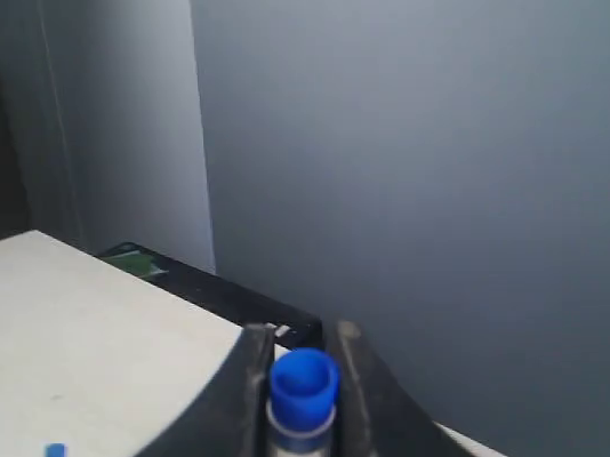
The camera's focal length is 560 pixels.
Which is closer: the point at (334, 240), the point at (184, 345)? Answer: The point at (184, 345)
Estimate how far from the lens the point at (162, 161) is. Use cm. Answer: 122.7 centimetres
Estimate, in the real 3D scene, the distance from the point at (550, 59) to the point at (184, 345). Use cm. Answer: 52.6 centimetres
